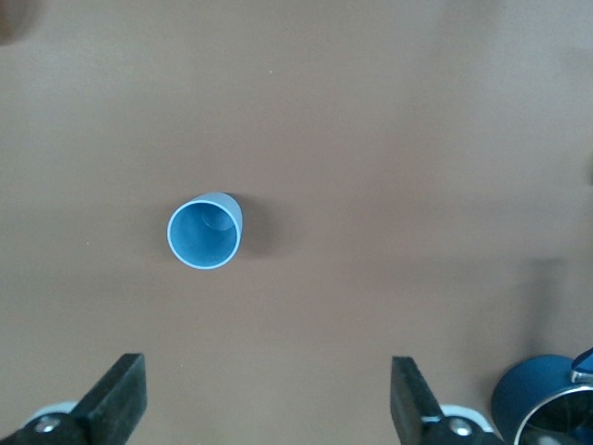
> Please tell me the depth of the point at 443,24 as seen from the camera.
0.493 metres
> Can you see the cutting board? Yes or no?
No
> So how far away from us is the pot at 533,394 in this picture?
0.551 metres
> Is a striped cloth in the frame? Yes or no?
No
